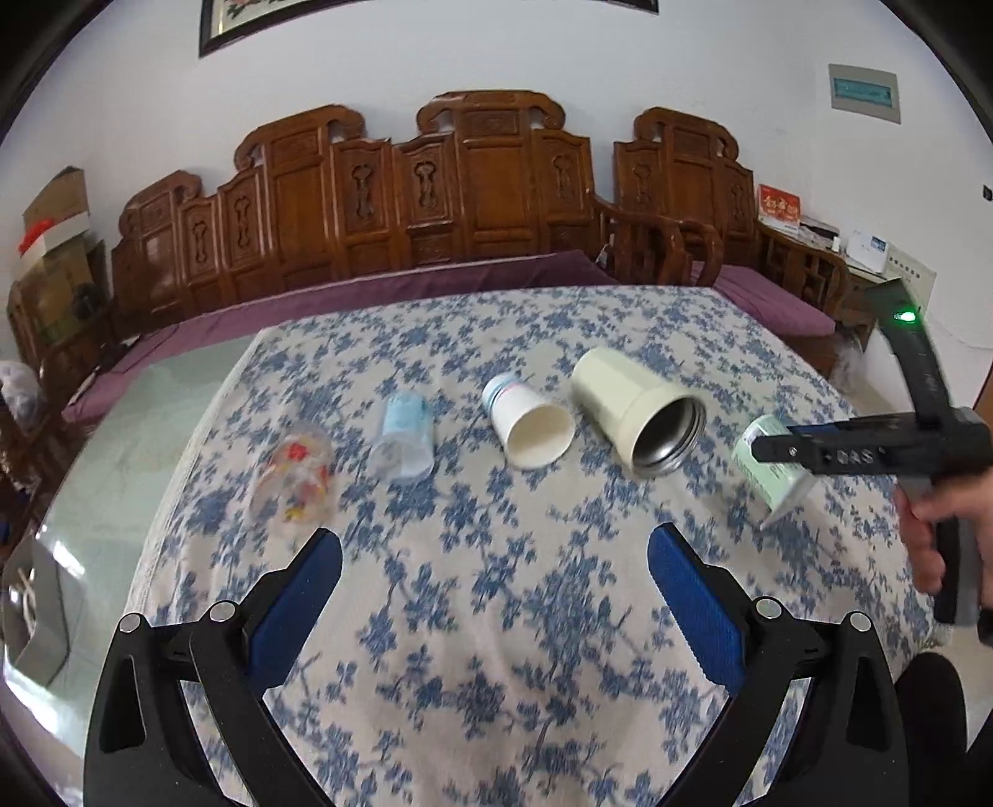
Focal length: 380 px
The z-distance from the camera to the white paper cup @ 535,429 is 34.8 cm.
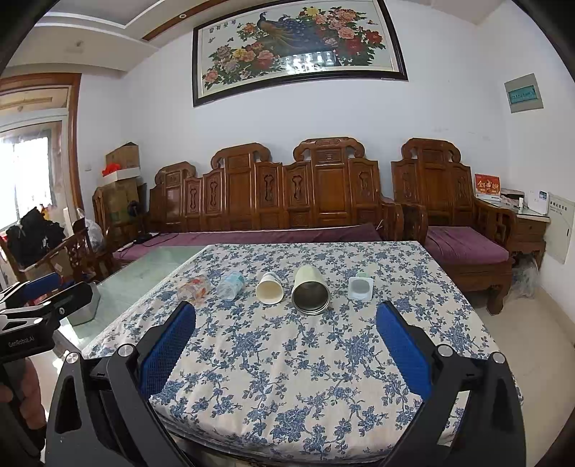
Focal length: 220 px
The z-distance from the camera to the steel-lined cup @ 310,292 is 53.0 cm.
